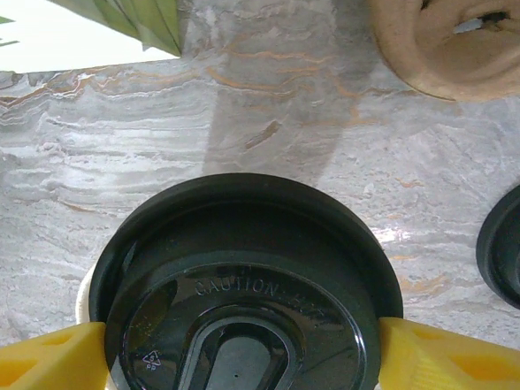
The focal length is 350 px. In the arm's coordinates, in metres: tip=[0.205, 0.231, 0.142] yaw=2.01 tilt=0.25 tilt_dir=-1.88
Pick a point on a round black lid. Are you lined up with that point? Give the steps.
Round black lid: at (246, 302)
Going straight down, the gripper lands at: (242, 337)
Offset right in the picture ≈ 0.003 m
Offset up in the picture ≈ 0.015 m
Picture right, in the arm's axes = (cos(yaw), sin(yaw)) = (cos(2.01), sin(2.01)) = (-0.425, 0.905)
Picture up, in the arm's axes = (-sin(yaw), cos(yaw)) = (-0.905, -0.425)
Move = offset right × picture right + offset up × picture up = 0.003 × (-0.425, 0.905) + 0.015 × (-0.905, -0.425) = (-0.015, -0.004) m
New position = tip + move = (0.205, 0.231) + (-0.015, -0.004) = (0.190, 0.227) m
Distance to move = √((-0.015)² + (-0.004)²) = 0.016 m
Lined up (within 0.02 m)? 0.016 < 0.02, so yes
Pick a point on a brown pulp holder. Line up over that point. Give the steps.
Brown pulp holder: at (449, 38)
Going straight down, the gripper lands at: (242, 337)
Offset right in the picture ≈ 0.081 m
Offset up in the picture ≈ 0.090 m
Picture right, in the arm's axes = (cos(yaw), sin(yaw)) = (cos(2.01), sin(2.01)) = (-0.425, 0.905)
Picture up, in the arm's axes = (-sin(yaw), cos(yaw)) = (-0.905, -0.425)
Move = offset right × picture right + offset up × picture up = 0.081 × (-0.425, 0.905) + 0.090 × (-0.905, -0.425) = (-0.116, 0.035) m
New position = tip + move = (0.205, 0.231) + (-0.116, 0.035) = (0.089, 0.266) m
Distance to move = √((-0.116)² + 0.035²) = 0.121 m
Lined up before moving (within 0.02 m)? 0.121 ≥ 0.02, so no
